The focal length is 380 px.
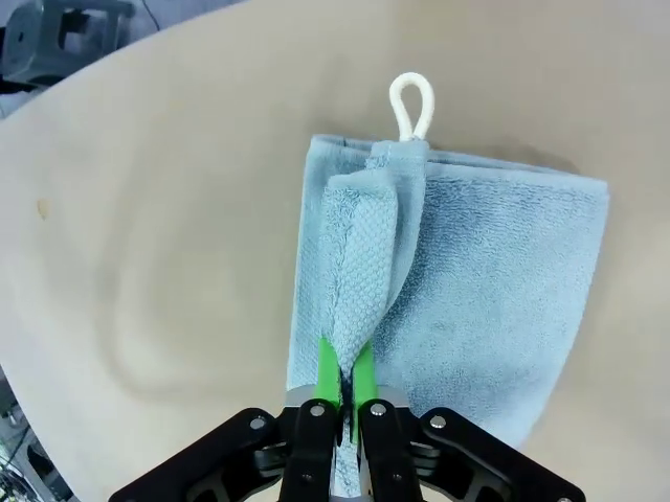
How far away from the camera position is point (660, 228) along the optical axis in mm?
171

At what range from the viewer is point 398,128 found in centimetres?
19.3

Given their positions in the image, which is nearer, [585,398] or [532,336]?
[532,336]

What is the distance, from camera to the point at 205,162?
222 mm

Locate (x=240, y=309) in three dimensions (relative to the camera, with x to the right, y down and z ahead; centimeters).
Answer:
(-6.5, 3.3, 25.0)

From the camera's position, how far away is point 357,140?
0.18 meters

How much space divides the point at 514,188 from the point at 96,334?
35.0cm

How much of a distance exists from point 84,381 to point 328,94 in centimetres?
37.4

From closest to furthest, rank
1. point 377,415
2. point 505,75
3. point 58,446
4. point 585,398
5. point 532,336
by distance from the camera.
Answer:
point 377,415 < point 505,75 < point 532,336 < point 585,398 < point 58,446

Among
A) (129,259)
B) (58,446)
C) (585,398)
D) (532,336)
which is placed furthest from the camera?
(58,446)

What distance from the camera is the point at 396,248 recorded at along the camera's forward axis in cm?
14.9

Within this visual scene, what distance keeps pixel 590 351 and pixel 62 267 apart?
430 mm

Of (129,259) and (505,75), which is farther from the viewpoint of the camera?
(129,259)

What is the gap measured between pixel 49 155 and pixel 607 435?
515mm

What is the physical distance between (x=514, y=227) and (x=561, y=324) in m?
0.07

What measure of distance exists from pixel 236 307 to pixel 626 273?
25.6 cm

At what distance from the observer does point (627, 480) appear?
229 mm

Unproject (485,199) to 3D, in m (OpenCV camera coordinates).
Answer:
(0.068, -0.029, 0.165)

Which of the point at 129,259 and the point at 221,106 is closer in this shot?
the point at 221,106

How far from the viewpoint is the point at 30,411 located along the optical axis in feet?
1.36

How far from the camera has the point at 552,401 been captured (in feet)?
0.73

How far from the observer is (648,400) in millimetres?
204

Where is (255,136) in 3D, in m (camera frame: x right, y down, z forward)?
(-0.047, -0.073, 0.210)
